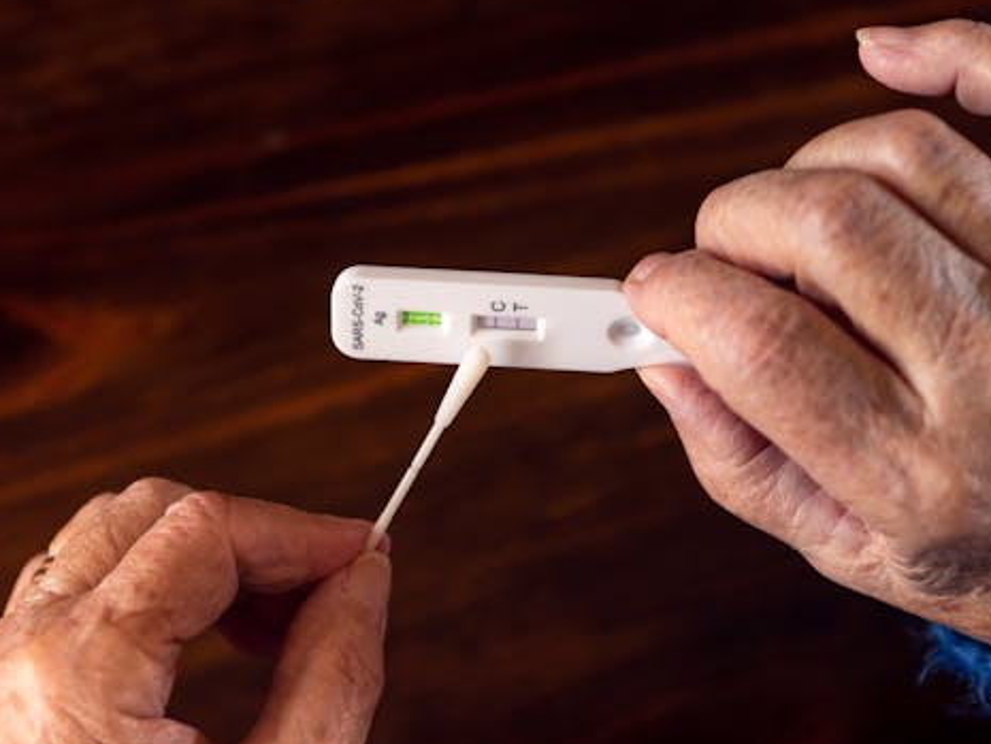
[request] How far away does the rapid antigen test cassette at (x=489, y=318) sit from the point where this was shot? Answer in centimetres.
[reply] Estimated at 43.6 centimetres.
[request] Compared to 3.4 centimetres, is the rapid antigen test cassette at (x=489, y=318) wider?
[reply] no
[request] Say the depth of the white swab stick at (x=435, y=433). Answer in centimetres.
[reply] Somewhere near 44.7 centimetres.
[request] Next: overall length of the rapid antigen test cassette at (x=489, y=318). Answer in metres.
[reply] Roughly 0.066 metres at its longest.
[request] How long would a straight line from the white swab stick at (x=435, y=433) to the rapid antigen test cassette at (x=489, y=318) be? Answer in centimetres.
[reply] Straight line: 2.6 centimetres.
